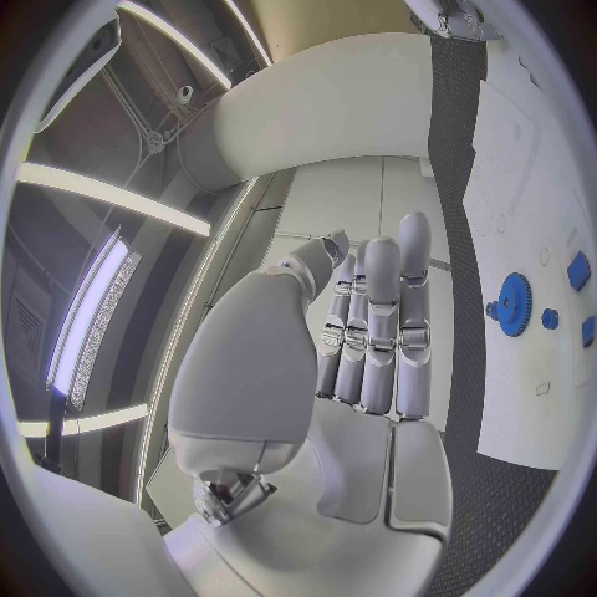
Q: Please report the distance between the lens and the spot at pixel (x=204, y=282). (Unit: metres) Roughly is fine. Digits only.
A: 1.56
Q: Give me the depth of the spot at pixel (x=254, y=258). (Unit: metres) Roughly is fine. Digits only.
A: 1.73
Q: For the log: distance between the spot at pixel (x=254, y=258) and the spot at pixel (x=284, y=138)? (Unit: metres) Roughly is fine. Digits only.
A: 0.98
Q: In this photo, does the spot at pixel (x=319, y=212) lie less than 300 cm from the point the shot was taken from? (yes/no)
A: Yes
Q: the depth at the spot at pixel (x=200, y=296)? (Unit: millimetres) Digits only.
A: 1526
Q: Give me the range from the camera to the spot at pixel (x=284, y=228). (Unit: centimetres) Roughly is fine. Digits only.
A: 135
